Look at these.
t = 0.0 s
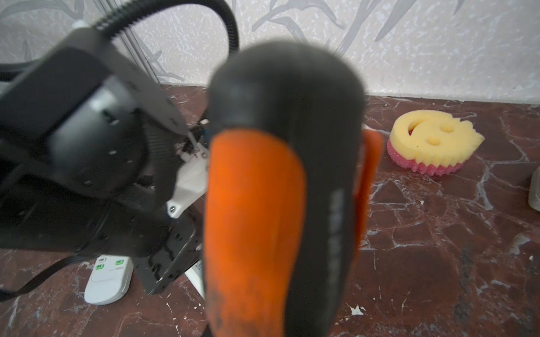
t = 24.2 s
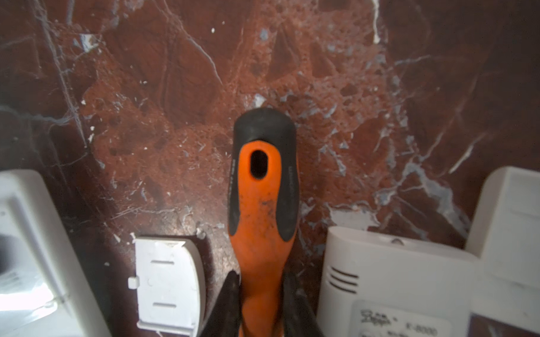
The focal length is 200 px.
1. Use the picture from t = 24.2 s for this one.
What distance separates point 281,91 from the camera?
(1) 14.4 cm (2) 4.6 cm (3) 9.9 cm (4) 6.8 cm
3
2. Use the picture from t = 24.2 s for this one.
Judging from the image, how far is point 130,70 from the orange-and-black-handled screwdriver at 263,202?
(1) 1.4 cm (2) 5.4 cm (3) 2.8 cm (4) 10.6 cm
4
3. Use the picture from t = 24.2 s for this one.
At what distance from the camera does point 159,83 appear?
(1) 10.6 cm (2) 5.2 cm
1
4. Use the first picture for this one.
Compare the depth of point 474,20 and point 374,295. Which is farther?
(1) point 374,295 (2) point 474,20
2
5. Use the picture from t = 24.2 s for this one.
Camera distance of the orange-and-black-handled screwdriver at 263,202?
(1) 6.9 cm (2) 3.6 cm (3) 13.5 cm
1
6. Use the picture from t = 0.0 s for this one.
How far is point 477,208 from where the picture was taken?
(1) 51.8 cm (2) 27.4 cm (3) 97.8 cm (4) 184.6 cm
2
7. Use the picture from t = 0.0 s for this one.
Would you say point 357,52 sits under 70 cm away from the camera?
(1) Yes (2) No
1
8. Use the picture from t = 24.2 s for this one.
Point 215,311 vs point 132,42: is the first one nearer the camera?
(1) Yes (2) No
1
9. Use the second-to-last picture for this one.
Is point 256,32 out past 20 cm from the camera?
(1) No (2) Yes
2
